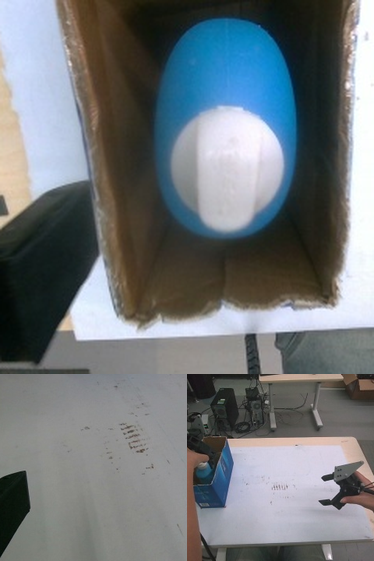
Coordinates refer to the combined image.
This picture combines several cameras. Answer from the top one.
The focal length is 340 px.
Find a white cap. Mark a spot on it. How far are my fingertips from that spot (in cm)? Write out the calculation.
Where the fingertips would meet: pixel (234, 209), depth ≈ 11.4 cm
White cap: pixel (227, 172), depth ≈ 9.0 cm
Ahead = object depth - fingertip depth = 9.0 - 11.4 = -2.4 cm
Right of the fingertips ≈ -0.4 cm
Down from the fingertips ≈ -1.1 cm
Straight-line distance = √(ahead² + right² + down²) = √((-2.4)² + (-0.4)² + (-1.1)²) = 2.7 cm
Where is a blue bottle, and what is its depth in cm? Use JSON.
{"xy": [227, 86], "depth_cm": 10.2}
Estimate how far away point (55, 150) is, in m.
0.31
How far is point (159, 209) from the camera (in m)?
0.21
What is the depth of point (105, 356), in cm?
116.4
